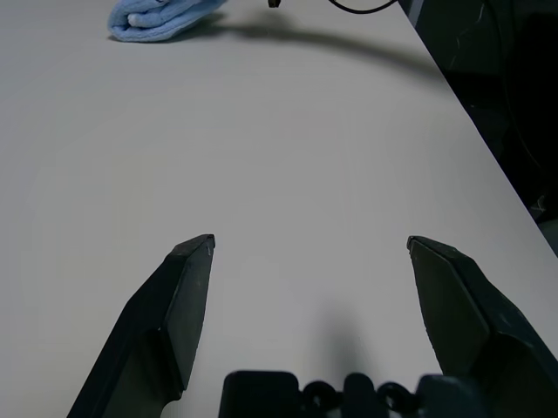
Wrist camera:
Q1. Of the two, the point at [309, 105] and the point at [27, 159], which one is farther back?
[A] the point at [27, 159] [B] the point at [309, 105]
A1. B

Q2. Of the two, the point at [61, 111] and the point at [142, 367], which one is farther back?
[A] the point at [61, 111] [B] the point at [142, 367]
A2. A

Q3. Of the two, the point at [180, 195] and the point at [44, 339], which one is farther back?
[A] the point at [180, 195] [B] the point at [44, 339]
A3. A

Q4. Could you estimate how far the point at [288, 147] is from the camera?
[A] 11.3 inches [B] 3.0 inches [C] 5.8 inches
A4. A

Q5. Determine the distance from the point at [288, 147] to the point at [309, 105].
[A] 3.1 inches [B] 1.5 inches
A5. A

